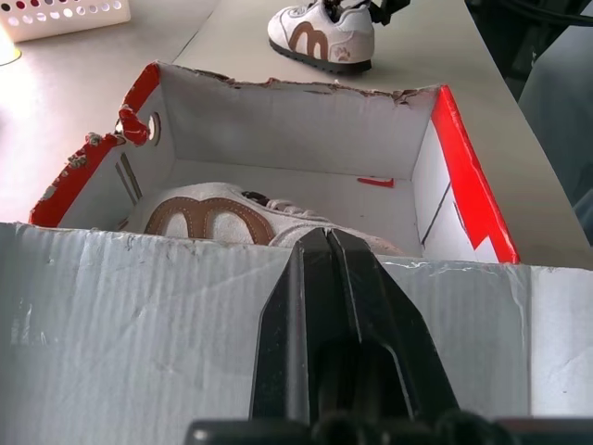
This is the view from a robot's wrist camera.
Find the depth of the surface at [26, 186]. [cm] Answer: 25.7
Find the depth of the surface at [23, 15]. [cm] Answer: 37.3
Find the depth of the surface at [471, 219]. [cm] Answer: 15.3
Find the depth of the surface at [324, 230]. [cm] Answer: 10.2
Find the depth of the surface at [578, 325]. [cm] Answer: 10.3
